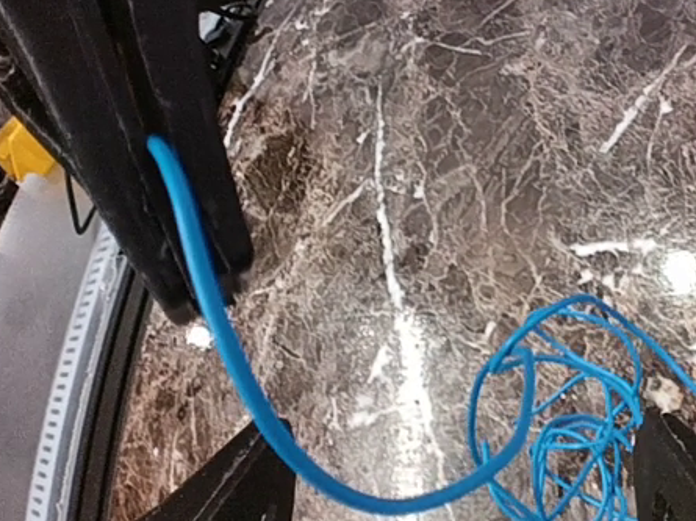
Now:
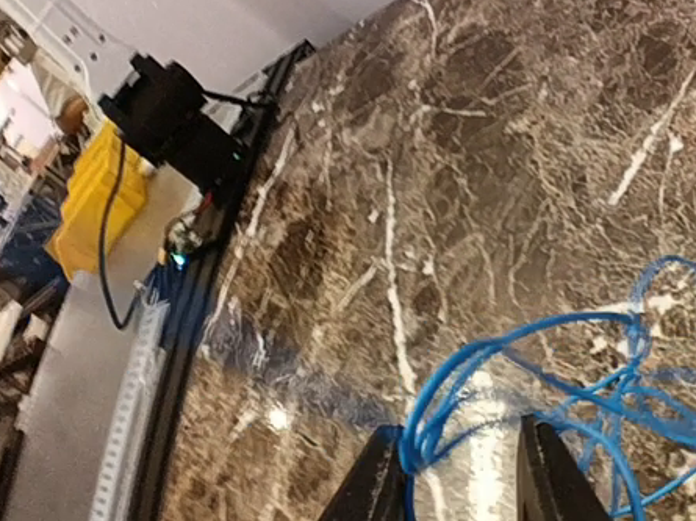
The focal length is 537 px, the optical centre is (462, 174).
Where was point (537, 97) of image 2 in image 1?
[534, 45]
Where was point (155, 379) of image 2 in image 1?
[116, 286]
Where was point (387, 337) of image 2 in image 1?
[374, 254]
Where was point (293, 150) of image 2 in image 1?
[272, 66]
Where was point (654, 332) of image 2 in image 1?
[637, 270]
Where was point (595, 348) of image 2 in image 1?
[582, 279]
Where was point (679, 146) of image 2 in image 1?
[668, 109]
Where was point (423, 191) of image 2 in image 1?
[414, 119]
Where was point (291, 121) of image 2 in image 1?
[271, 37]
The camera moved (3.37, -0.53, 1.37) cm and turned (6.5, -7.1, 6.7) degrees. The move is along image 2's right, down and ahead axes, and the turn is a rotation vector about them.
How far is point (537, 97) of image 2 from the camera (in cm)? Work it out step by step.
Match in image 1: (534, 45)
Lens distortion: small
Corrected for the turn = (534, 45) rotated by (-6.5, 7.1, -6.7) degrees = (589, 94)
Parallax in x = 589 - 537 = 52 px
Pixels from centre = 589 - 462 = 127 px
Depth = (focal length * move right - pixels from centre * move ahead) / parallax = (537 * 3.37 - 127 * 1.37) / 52 = (1809.69 - 173.99) / 52 = 1635.7 / 52 = 31.5 cm
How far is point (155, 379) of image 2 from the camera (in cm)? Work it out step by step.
Match in image 1: (116, 286)
Lens distortion: too large to triangulate
Estimated depth ~ 37.3 cm
